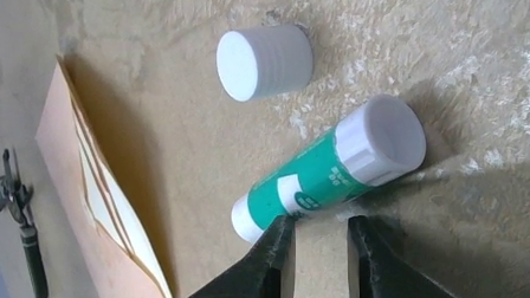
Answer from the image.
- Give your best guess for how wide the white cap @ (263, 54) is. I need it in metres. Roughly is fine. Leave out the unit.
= 0.02
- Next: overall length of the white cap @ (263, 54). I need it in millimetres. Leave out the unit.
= 27
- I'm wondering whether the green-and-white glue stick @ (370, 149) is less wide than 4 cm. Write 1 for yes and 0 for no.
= 1
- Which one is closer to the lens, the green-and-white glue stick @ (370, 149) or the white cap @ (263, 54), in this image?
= green-and-white glue stick
